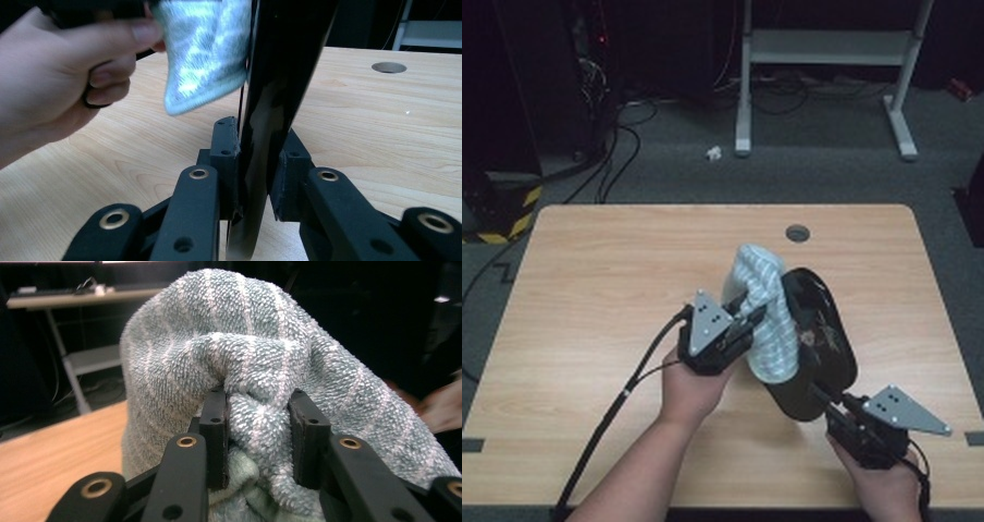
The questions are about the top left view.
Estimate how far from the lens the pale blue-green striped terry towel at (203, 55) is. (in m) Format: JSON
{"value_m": 0.142}
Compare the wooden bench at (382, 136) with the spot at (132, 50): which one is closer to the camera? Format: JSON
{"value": "spot at (132, 50)"}
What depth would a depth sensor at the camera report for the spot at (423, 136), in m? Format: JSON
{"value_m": 0.248}
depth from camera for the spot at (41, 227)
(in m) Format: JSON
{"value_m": 0.216}
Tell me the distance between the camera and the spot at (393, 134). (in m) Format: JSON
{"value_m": 0.257}
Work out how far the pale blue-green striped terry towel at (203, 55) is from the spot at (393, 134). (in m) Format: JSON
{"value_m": 0.231}
